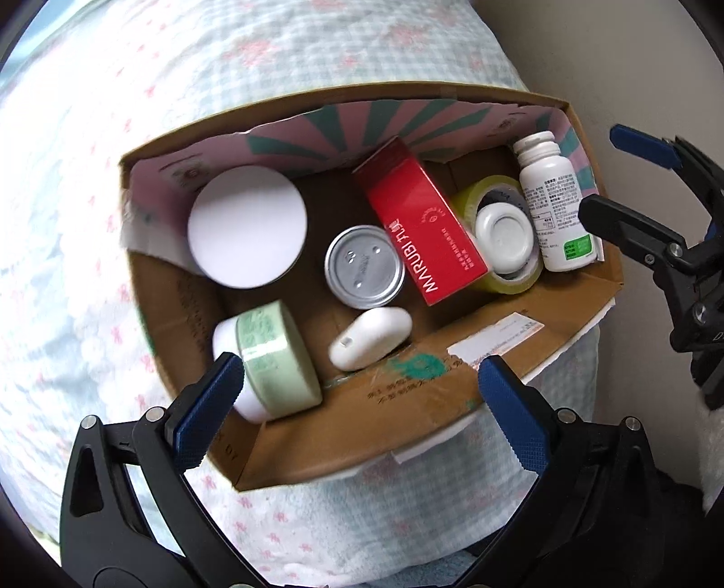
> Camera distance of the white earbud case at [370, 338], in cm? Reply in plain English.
From the lens, the white earbud case at [370, 338] is about 17.1 cm away.
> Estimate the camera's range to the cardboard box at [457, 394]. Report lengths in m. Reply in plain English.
The cardboard box at [457, 394] lies at roughly 0.134 m from the camera.
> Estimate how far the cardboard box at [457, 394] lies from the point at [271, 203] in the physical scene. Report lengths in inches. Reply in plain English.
The estimated distance from the cardboard box at [457, 394] to the point at [271, 203] is 5.6 in.
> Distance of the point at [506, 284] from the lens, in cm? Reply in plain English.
Looking through the camera, the point at [506, 284] is about 19.3 cm away.
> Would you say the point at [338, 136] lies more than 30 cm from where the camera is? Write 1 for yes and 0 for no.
0
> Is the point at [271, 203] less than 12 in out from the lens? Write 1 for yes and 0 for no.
1
